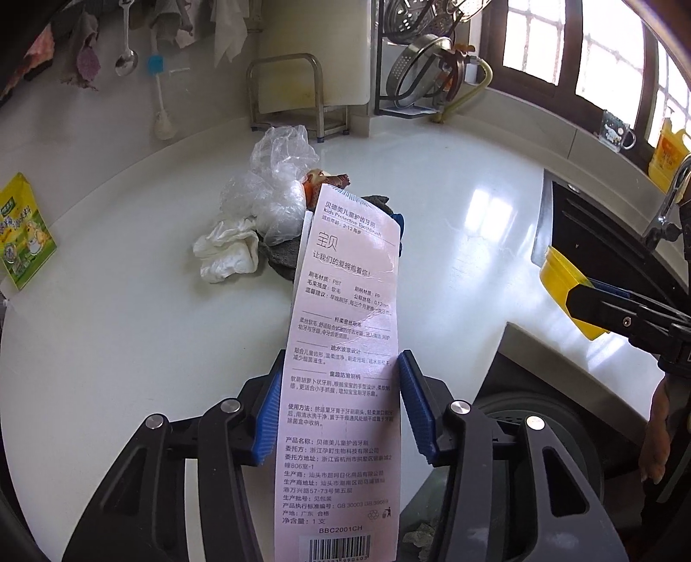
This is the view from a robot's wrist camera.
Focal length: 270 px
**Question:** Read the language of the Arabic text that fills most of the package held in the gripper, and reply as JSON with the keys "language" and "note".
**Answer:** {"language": "Chinese", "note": "Most of the text on the package is Chinese, not Arabic."}

**Question:** Depth-wise, which is further back, the metal stand at x=298, y=95 or the surface at x=238, y=483?
**Answer:** the metal stand at x=298, y=95

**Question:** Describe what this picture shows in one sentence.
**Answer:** A gripper with dark jaws holds a long printed package with Chinese text above a white kitchen counter, with crumpled plastic and other rubbish behind it and a sink to the right.

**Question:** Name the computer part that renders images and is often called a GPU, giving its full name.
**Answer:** Graphics processing unit

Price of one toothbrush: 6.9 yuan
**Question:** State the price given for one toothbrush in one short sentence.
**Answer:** One toothbrush costs 6.9 yuan.

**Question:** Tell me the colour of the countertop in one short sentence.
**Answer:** The countertop is white.

**Question:** Estimate the depth separation of the surface at x=193, y=189 relative to the surface at x=183, y=255. Use inches.
**Answer:** 3.6 inches

